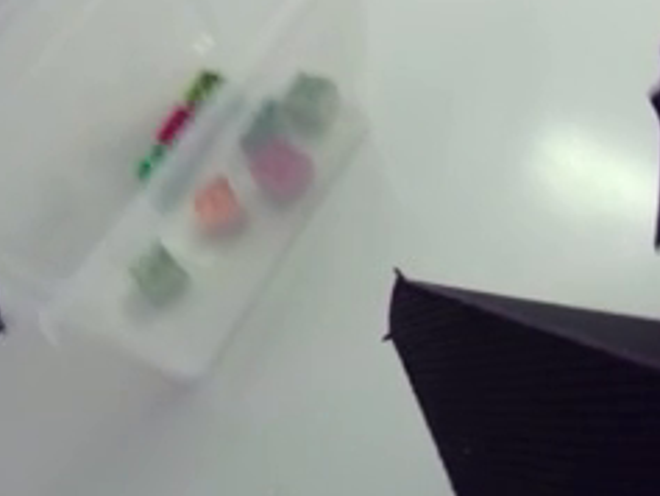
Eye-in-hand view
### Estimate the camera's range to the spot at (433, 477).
Somewhere near 33.9 cm.

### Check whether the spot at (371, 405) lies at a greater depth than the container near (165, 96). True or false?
false

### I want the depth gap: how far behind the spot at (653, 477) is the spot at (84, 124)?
The spot at (84, 124) sits 35.0 cm further back.

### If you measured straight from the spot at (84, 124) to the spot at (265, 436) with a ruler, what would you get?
Close to 24.1 cm.

